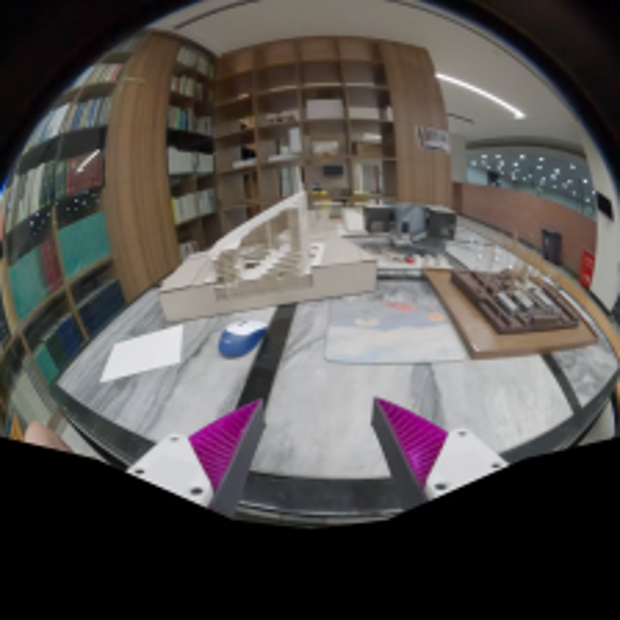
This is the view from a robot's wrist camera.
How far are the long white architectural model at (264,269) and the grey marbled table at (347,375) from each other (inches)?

12.5in

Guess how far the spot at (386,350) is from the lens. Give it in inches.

16.0in

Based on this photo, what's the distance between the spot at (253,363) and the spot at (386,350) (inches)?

9.1in

